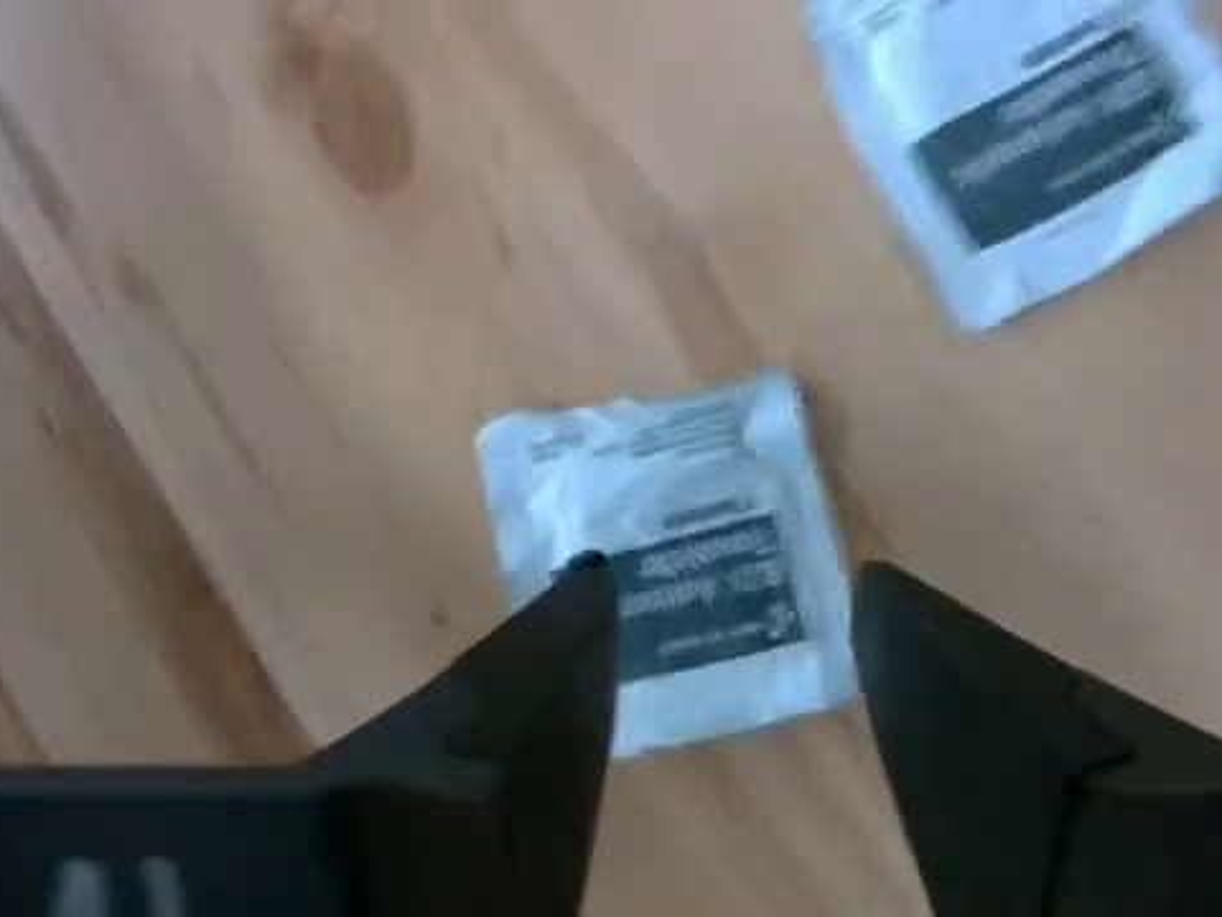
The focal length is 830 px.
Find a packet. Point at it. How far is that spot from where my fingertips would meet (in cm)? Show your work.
Where the fingertips would meet: at (756, 609), depth: about 11.0 cm
Packet: at (670, 485), depth: about 12.5 cm
Ahead = object depth - fingertip depth = 12.5 - 11.0 = 1.5 cm
Right of the fingertips: about -1.1 cm
Down from the fingertips: about -1.6 cm
Total distance = sqrt(ahead^2 + right^2 + down^2) = sqrt(1.5^2 + (-1.1)^2 + (-1.6)^2) = 2.5 cm
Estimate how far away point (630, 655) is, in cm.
12.6
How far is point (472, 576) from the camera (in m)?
0.133
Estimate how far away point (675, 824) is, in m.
0.128
